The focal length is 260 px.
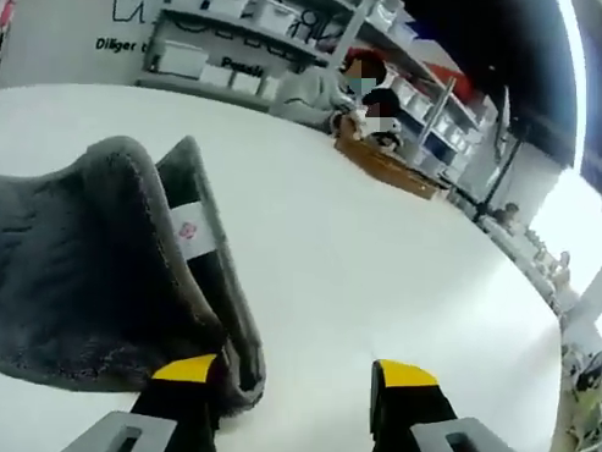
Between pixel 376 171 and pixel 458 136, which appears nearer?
pixel 376 171

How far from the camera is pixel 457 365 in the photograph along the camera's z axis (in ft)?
0.661

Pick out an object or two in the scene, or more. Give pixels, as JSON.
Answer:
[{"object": "towel", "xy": [43, 281]}, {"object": "white label", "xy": [194, 230]}]

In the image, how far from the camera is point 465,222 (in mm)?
1001

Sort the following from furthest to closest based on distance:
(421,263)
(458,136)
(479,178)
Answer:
(479,178)
(458,136)
(421,263)

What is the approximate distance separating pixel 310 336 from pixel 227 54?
260.9 cm

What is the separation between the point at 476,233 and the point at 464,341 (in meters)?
0.894

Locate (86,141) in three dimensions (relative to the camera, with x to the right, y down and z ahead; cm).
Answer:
(-29.6, -12.7, 25.4)

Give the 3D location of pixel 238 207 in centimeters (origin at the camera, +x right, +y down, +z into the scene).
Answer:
(-6.7, -2.1, 27.3)

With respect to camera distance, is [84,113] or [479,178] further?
[479,178]

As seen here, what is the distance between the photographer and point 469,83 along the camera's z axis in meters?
3.324

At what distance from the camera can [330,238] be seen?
0.989 feet

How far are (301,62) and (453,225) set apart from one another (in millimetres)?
2351

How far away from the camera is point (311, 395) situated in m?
0.130

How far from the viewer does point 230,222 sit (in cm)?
24.3

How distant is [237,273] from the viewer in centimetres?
19.2

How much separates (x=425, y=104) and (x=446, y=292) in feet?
9.717

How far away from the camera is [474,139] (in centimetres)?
352.5
